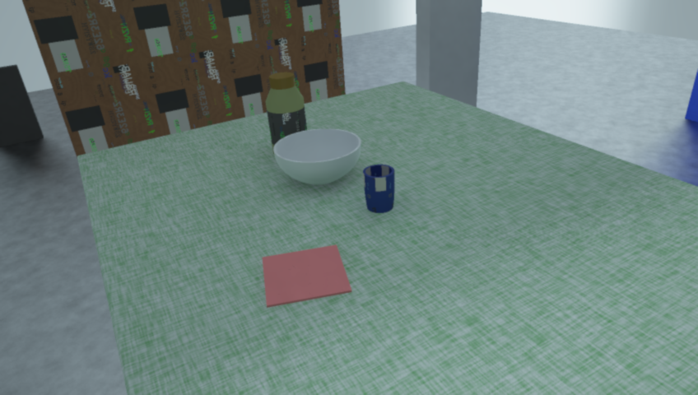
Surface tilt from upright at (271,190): 90°
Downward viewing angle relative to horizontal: 28°
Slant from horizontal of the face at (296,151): 58°
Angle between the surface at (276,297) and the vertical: 90°
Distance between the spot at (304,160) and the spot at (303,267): 8.1 inches
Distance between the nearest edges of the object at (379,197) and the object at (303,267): 2.6 inches
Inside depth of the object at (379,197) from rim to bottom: 1.5 inches
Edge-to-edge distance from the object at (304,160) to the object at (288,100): 0.9 inches
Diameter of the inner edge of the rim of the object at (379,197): 1.0 inches
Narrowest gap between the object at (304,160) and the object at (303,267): 4.1 inches
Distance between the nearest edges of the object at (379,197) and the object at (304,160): 1.4 inches
